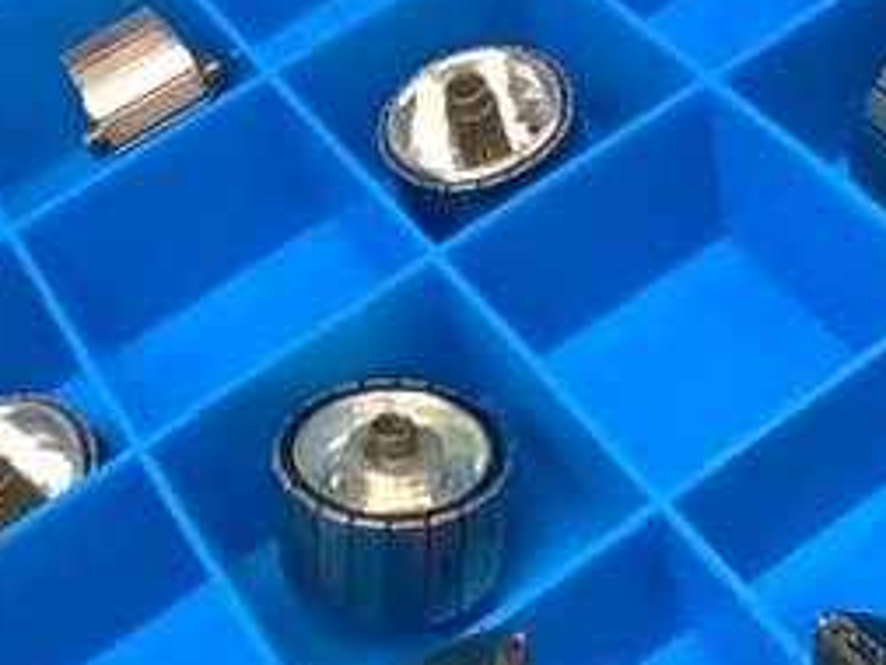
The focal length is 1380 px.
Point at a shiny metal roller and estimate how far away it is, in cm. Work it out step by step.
Position in the image: (390, 467)
Opposite edges: (392, 379), (392, 628)
Size in pixels = 628 − 379 = 249 px
Physical size ≈ 3.8 cm
Depth = focal length × physical size ÷ size in pixels = 1380 × 3.8 ÷ 249 = 21.1 cm
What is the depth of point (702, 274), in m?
0.233
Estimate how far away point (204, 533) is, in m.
0.199
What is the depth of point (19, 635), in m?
0.204
